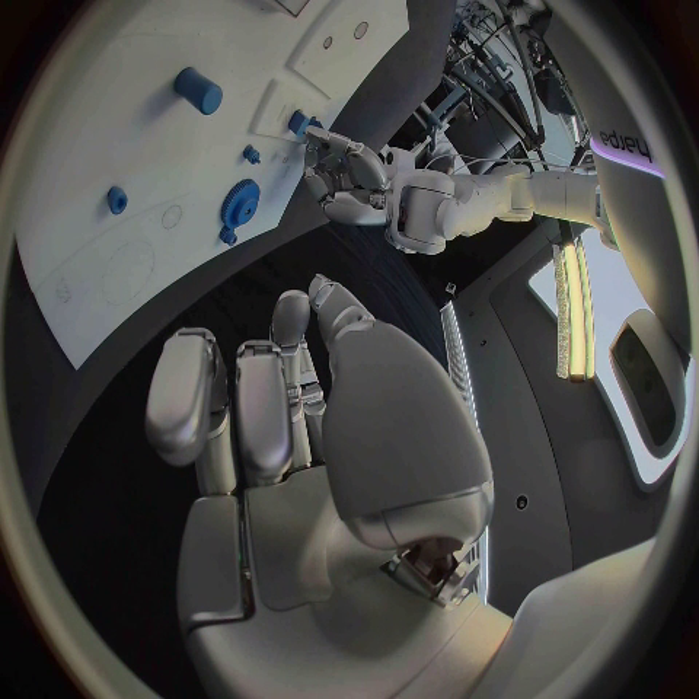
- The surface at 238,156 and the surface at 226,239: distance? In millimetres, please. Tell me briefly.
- About 96 millimeters, straight-line.
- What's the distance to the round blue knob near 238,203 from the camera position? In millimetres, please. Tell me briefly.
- The camera is 200 millimeters from the round blue knob near 238,203.
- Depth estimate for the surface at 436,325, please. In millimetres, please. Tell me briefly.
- Roughly 2293 millimeters from the viewpoint.
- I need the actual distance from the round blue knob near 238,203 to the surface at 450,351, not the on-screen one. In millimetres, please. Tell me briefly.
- Around 2422 millimeters.
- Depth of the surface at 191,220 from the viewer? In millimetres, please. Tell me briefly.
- 162 millimeters or so.
